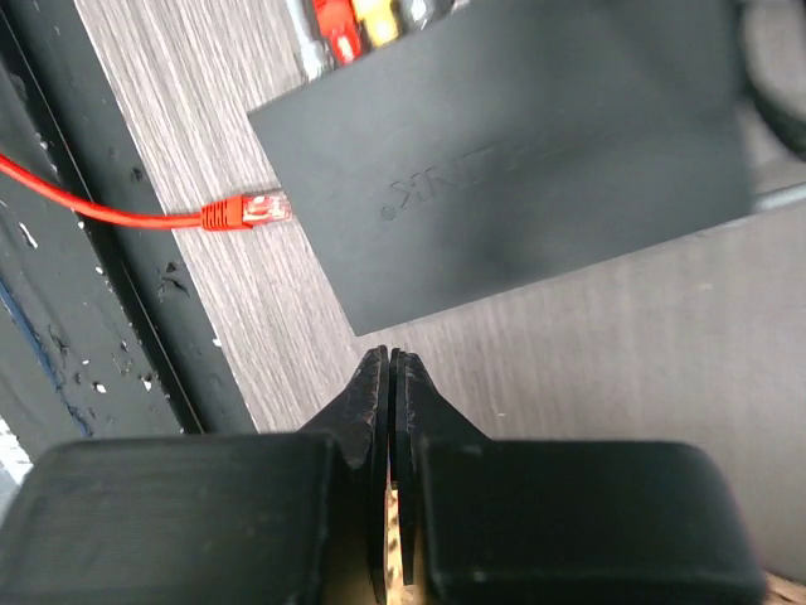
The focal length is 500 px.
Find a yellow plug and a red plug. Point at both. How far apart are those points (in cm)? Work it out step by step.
Yellow plug: pixel (382, 34), depth ≈ 17.2 cm
Red plug: pixel (334, 32), depth ≈ 17.5 cm
Gap in the image plane ≈ 1.7 cm
Depth gap = 17.5 - 17.2 = 0.3 cm
Total distance = √(gap in the image plane² + depth gap²) = √(1.7² + 0.3²) = 1.7 cm
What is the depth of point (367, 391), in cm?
10.5
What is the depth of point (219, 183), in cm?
22.1
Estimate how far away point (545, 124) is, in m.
0.169
